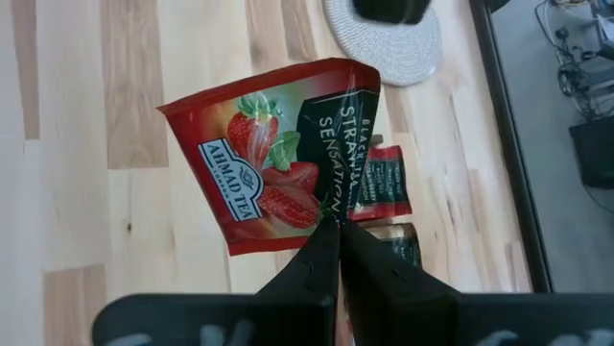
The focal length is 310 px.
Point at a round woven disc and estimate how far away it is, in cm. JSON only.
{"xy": [399, 48], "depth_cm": 41.9}
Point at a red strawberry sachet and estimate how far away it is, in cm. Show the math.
Pixel: (273, 130)
Edges: (200, 183), (371, 134)
Apparent span = √((371 − 200)² + (183 − 134)²) = 178 px
Real span ≈ 6.2 cm
Distance = focal length × real span / apparent span = 310 × 6.2 / 178 = 10.8 cm
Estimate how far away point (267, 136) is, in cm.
10.2
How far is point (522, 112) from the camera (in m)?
2.091
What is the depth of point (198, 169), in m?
0.109
